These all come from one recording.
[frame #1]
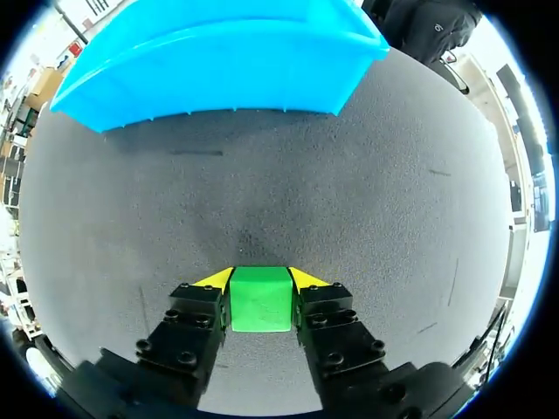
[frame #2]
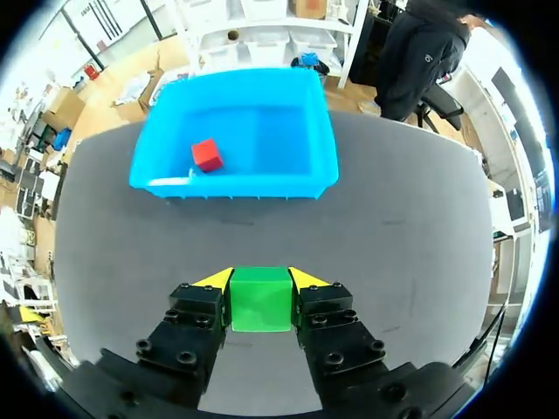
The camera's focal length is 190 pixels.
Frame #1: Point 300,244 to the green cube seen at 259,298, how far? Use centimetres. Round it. 4 cm.
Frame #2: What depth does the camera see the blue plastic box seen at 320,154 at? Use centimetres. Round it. 18 cm.
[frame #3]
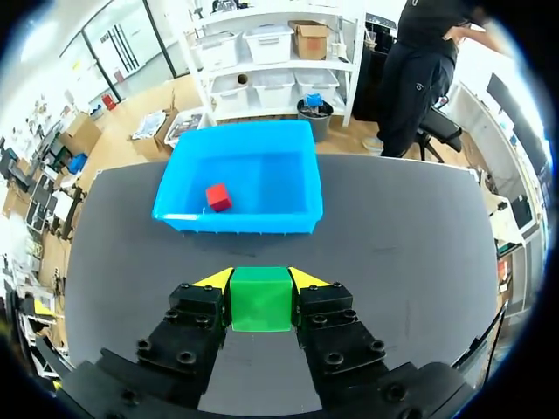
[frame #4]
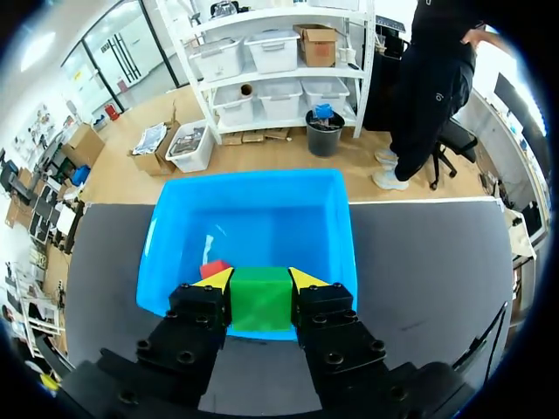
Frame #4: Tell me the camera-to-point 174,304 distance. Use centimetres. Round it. 7 cm.
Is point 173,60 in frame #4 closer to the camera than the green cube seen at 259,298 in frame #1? No.
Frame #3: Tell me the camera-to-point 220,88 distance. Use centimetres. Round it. 119 cm.
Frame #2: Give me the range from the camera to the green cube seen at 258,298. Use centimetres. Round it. 9 cm.
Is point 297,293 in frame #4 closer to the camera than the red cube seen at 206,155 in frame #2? Yes.
